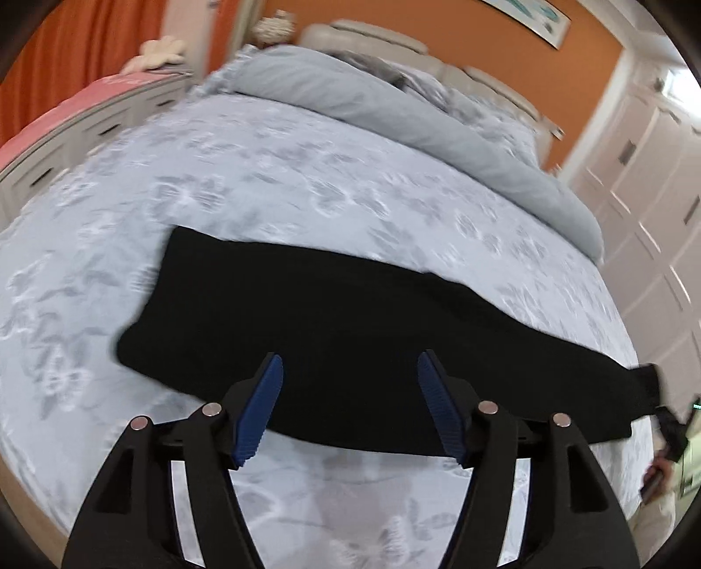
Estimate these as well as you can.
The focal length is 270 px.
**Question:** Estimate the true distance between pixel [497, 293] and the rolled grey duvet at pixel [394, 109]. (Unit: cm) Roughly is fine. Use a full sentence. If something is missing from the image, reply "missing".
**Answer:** The distance from pixel [497, 293] to the rolled grey duvet at pixel [394, 109] is 70 centimeters.

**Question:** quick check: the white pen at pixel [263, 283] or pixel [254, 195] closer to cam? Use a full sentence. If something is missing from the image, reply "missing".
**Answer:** missing

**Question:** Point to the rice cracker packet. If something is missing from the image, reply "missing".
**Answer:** missing

